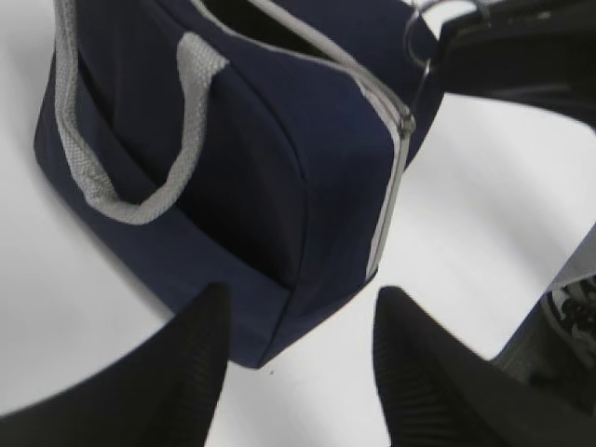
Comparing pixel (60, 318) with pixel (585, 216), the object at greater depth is pixel (585, 216).
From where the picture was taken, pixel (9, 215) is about 32.6 cm away.
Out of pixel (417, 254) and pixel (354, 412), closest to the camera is pixel (354, 412).
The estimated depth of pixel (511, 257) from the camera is 48.5 cm.
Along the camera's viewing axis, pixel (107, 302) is 32.4 cm out.
